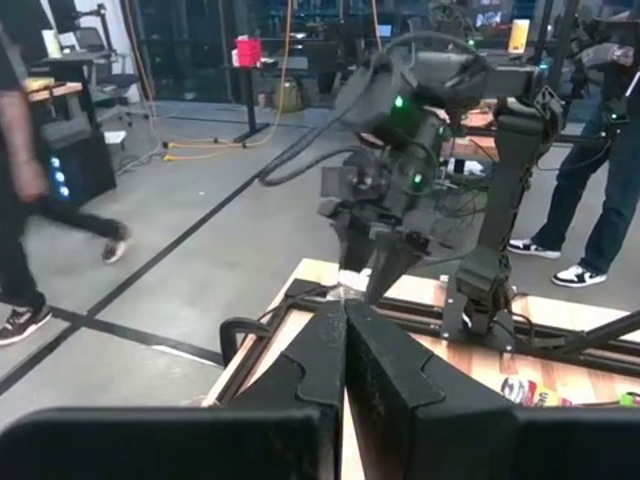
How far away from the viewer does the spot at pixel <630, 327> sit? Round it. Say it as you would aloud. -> Two feet.
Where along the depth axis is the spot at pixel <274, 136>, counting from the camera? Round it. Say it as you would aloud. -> Seventeen feet.
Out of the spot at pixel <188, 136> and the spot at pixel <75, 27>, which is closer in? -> The spot at pixel <75, 27>.
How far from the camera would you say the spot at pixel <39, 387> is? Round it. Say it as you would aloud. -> Six feet.
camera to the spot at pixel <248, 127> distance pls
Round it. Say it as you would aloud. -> Eighteen feet.
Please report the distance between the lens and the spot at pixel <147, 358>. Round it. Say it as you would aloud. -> Seven feet.
